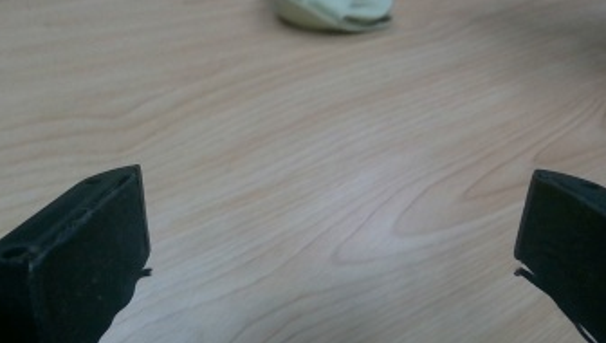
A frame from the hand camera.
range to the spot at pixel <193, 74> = 221 millimeters
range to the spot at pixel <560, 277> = 82 millimeters
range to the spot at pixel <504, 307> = 140 millimeters
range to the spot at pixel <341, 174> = 178 millimeters
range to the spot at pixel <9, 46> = 230 millimeters
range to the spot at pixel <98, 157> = 174 millimeters
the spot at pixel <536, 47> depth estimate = 271 millimeters
